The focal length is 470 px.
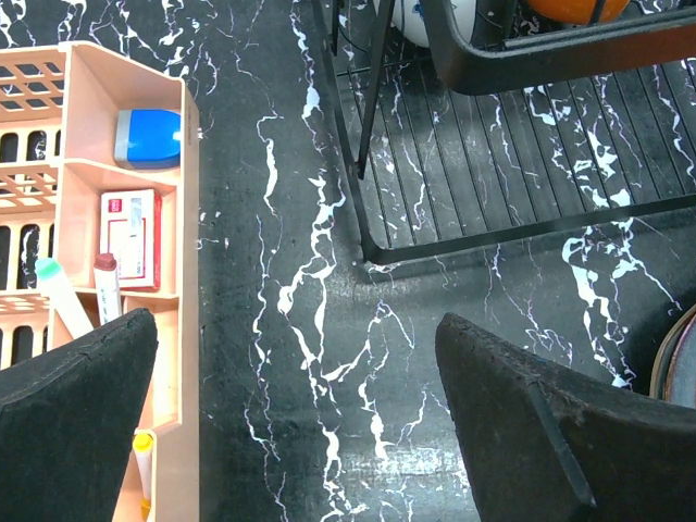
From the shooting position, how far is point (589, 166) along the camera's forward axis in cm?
38.0

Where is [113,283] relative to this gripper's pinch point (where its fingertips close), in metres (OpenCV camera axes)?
(-0.118, -0.006, 0.109)

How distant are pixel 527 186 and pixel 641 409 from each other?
1.040 ft

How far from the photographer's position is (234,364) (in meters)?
0.336

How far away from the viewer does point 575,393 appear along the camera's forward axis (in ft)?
0.283

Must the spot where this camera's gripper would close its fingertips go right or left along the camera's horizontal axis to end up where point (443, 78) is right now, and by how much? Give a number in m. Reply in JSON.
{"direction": "right", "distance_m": 0.044}

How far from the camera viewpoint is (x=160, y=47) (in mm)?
387

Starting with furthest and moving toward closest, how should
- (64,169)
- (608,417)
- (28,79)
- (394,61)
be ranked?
(394,61) > (28,79) > (64,169) > (608,417)

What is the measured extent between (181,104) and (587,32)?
0.276m

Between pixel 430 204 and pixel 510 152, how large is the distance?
0.271ft

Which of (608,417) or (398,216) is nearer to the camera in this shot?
(608,417)

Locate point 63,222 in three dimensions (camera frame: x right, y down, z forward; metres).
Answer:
(-0.172, -0.023, 0.267)

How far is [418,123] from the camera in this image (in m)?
0.382

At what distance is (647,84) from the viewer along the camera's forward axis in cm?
39.7

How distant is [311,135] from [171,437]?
0.243 metres

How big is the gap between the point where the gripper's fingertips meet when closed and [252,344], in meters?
0.203

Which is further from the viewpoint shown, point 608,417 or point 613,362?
point 613,362

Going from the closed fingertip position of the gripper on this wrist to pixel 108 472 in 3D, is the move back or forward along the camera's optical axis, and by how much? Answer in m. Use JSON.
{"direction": "back", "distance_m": 0.041}

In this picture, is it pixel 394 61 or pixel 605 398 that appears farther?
pixel 394 61

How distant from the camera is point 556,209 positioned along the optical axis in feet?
1.220

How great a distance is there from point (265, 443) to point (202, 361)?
7.4cm

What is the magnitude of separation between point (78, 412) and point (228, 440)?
253mm

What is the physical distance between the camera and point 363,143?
278 mm

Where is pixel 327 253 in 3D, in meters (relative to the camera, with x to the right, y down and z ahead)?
(-0.016, -0.005, 0.356)

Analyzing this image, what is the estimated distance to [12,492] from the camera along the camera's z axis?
7.0cm

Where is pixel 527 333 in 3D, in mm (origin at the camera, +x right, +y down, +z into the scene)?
(128, 52, 351)

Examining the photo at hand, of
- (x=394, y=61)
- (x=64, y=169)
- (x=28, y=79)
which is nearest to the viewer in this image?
(x=64, y=169)
